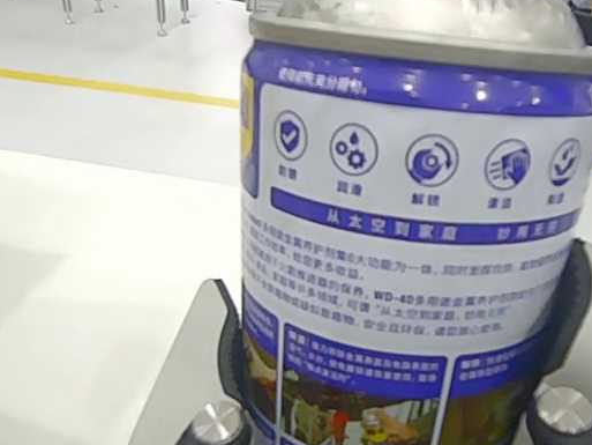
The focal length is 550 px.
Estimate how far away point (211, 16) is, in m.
3.243
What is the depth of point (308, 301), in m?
0.085
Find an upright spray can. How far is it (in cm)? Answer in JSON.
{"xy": [416, 274], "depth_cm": 7.9}
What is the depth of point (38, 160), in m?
0.471
